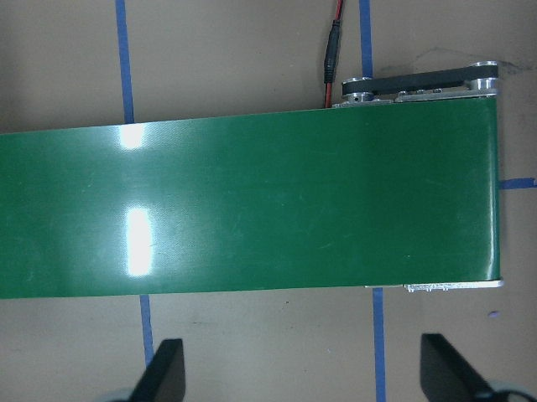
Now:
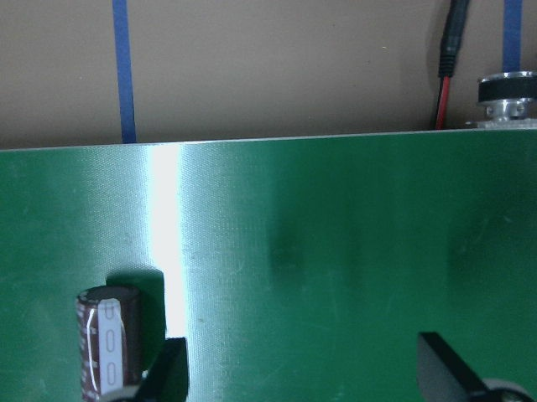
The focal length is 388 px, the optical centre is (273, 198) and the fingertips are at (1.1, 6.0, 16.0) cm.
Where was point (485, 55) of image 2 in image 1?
[351, 69]
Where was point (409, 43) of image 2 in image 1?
[306, 63]
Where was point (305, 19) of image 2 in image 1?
[242, 49]
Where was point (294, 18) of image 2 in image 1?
[234, 48]
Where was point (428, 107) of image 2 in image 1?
[319, 101]
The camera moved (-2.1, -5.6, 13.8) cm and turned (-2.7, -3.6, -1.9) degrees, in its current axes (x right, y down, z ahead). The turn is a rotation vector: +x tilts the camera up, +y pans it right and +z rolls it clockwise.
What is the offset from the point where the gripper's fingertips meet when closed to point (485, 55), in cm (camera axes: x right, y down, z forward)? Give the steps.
In image 1: (351, 69)
Lens distortion: small
With the camera's turn undone = (351, 69) rotated by (2.7, 3.6, 1.9) degrees = (383, 49)
Shift in x = 383 - 485 = -102 px
Pixels from centre = 383 - 273 = 110 px
Depth = (focal length * move right - pixels from centre * move ahead) / shift = (388 * (-2.1) - 110 * 13.8) / (-102) = (-814.8 - 1518) / (-102) = -2332.8 / (-102) = 22.9 cm
Right of the camera = (x - centre x) * depth / focal length = (485 - 273) * 22.9 / 388 = 12.5 cm
Down from the camera = (y - centre y) * depth / focal length = (55 - 198) * 22.9 / 388 = -8.4 cm
Offset = (right, down, depth) - fingertips = (12.5, -8.4, 22.9) - (1.1, 6.0, 16.0) = (11.4, -14.4, 6.9) cm
Between the fingers? no
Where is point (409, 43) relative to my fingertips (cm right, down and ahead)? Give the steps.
In image 1: (306, 63)
Lens distortion: small
With the camera's turn undone = (306, 63) rotated by (2.7, 3.6, 1.9) degrees = (336, 43)
Shift in x = 336 - 409 = -73 px
Pixels from centre = 336 - 273 = 63 px
Depth = (focal length * move right - pixels from centre * move ahead) / shift = (388 * (-2.1) - 63 * 13.8) / (-73) = (-814.8 - 869.4) / (-73) = -1684.2 / (-73) = 23.1 cm
Right of the camera = (x - centre x) * depth / focal length = (409 - 273) * 23.1 / 388 = 8.1 cm
Down from the camera = (y - centre y) * depth / focal length = (43 - 198) * 23.1 / 388 = -9.2 cm
Offset = (right, down, depth) - fingertips = (8.1, -9.2, 23.1) - (1.1, 6.0, 16.0) = (7.0, -15.2, 7.1) cm
Between the fingers? no
